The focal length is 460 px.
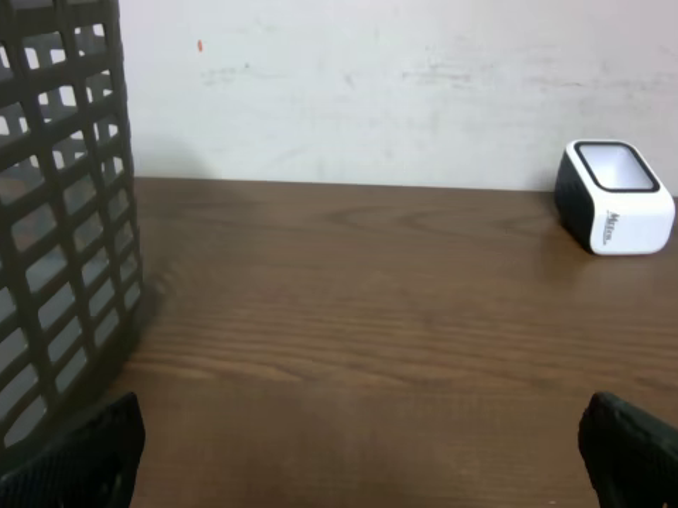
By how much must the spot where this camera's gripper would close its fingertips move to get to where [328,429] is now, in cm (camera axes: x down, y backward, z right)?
(7.7, -19.4, -1.0)

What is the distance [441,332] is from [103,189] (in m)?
0.258

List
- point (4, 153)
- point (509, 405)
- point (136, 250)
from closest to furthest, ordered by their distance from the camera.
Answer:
point (4, 153) < point (509, 405) < point (136, 250)

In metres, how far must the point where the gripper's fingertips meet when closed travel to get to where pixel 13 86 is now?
0.192

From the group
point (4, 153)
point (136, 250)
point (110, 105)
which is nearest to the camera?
point (4, 153)

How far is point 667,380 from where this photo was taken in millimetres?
319

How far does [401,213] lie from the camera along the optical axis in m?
0.544

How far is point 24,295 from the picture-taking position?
0.215 meters

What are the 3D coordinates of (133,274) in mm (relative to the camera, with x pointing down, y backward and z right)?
(15, -330, -145)

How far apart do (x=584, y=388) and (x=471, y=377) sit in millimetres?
79

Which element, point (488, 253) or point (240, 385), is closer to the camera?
point (240, 385)

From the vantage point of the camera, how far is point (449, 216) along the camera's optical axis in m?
0.538

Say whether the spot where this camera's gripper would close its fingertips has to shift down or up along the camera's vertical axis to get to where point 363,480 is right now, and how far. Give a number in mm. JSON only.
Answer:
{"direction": "down", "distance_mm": 95}

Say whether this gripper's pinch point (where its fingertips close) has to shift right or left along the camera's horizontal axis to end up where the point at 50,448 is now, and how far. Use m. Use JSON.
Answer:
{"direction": "left", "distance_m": 0.049}

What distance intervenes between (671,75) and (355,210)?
1.326 feet

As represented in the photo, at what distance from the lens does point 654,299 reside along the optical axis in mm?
402

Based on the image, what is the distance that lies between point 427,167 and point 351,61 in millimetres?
162

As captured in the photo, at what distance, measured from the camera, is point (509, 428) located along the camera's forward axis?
0.943ft

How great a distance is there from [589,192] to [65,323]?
45.3cm

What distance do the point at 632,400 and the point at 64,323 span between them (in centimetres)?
35.9

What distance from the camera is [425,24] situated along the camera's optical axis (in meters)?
0.507

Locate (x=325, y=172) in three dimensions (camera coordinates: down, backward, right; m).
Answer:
(-0.107, -0.606, -0.017)

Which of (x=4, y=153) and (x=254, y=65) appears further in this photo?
(x=254, y=65)

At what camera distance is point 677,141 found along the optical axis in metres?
0.555

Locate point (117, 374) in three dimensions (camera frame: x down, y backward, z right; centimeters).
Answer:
(8.5, -32.9, -15.5)

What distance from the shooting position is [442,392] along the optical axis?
31.3 cm

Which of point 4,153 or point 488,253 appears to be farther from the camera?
point 488,253
